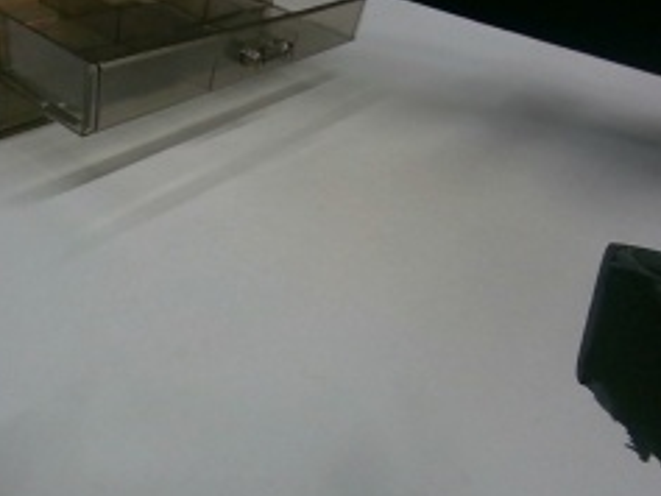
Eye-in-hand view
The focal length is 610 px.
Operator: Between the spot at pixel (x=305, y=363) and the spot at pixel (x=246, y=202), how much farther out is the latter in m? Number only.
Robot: 0.073
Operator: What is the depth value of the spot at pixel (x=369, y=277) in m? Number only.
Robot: 0.252
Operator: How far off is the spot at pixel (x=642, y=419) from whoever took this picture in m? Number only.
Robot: 0.086
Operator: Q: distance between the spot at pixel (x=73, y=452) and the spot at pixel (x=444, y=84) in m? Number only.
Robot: 0.384
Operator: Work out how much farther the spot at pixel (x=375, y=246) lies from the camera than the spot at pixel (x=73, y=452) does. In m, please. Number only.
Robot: 0.115
